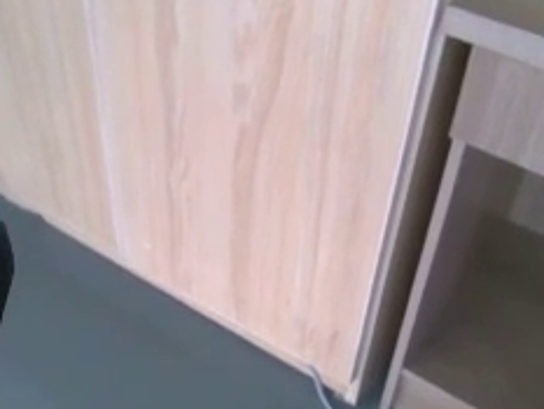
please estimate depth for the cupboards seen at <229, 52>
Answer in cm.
roughly 84.5 cm
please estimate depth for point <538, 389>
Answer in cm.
roughly 104.1 cm
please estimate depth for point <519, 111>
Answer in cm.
roughly 71.5 cm
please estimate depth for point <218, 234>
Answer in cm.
roughly 103.5 cm
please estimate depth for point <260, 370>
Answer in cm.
roughly 116.5 cm
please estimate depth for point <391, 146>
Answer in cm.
roughly 80.2 cm
